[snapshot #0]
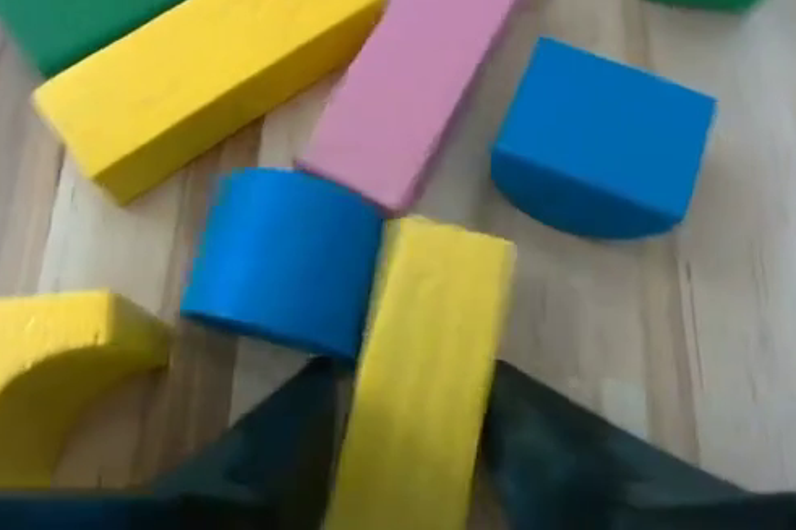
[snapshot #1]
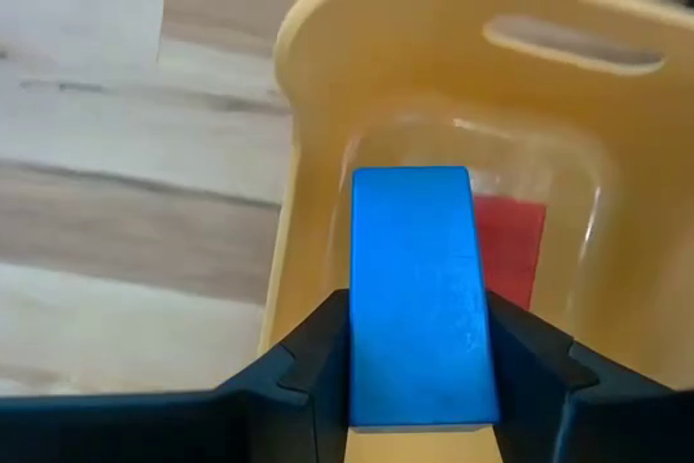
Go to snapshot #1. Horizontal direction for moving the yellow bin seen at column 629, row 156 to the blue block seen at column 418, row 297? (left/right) left
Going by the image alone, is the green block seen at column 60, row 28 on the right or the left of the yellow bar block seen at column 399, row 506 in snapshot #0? left
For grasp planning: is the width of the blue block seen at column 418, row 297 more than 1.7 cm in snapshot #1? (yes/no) yes
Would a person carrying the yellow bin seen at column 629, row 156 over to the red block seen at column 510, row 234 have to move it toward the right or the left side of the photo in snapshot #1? left
